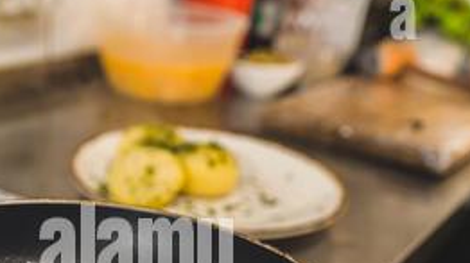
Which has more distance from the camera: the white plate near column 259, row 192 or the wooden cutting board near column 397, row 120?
The wooden cutting board.
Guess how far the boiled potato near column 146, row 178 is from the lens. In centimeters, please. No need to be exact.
Roughly 106 centimeters.
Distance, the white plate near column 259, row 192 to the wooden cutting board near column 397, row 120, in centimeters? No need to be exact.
Roughly 29 centimeters.
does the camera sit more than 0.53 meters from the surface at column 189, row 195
Yes.
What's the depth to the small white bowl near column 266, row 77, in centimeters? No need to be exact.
Roughly 146 centimeters.
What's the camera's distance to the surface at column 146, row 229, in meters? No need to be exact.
Roughly 0.92 meters.
